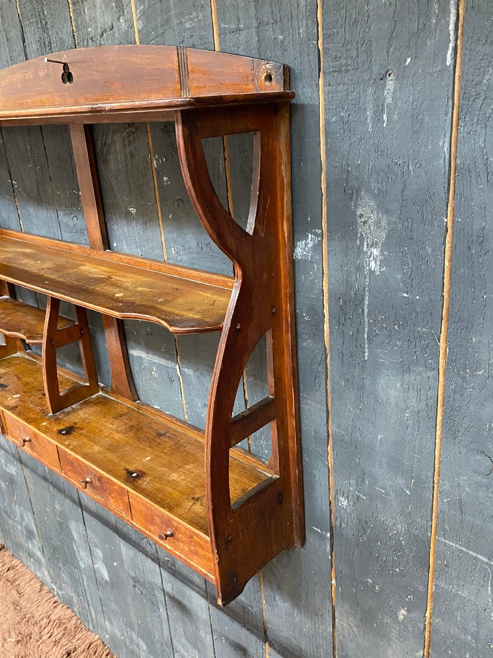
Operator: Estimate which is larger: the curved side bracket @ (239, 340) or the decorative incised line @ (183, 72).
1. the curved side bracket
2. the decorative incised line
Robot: 1
